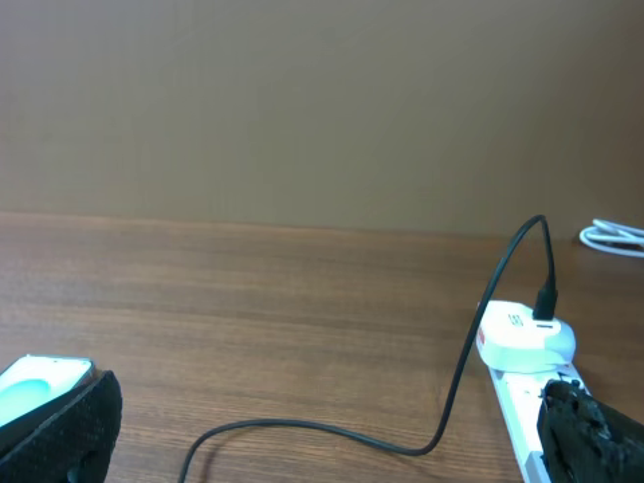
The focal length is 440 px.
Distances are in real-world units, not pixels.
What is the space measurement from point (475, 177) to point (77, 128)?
0.566 metres

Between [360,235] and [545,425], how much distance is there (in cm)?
53.9

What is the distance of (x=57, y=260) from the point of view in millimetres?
545

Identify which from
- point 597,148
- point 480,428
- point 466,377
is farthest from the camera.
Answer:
point 597,148

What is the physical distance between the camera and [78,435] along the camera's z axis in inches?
3.16

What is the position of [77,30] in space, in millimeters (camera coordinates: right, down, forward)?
(-316, -273, 564)

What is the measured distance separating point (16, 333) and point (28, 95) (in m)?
0.367

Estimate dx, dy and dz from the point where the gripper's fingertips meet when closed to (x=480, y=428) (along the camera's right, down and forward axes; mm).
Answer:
(117, 105, 225)

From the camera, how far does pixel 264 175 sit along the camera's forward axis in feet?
2.054

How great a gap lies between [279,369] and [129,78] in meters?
0.448

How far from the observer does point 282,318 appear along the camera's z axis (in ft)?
1.449

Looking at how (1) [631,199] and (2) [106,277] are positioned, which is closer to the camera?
(2) [106,277]

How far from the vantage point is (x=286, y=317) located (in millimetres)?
444

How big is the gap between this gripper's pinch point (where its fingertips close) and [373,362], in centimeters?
30.2

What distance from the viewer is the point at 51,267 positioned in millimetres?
531

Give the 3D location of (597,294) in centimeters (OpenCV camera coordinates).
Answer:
(31.7, 6.1, 49.0)

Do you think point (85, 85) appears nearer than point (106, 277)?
No

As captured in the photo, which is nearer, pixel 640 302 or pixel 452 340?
pixel 452 340

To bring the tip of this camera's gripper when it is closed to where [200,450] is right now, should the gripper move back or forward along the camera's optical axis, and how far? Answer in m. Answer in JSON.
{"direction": "forward", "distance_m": 0.207}

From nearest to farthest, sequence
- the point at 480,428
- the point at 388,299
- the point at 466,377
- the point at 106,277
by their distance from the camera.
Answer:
the point at 480,428 < the point at 466,377 < the point at 388,299 < the point at 106,277

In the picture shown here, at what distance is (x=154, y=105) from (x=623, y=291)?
637 mm

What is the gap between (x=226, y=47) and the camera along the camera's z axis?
0.557 meters

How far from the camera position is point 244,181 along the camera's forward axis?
0.633 m

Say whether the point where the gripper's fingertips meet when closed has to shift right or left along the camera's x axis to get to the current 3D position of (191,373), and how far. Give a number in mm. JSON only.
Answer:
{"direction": "left", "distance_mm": 112}

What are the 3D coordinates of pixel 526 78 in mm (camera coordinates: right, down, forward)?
(259, -206, 540)

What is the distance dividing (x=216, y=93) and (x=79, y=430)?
1.843ft

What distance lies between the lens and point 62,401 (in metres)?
0.078
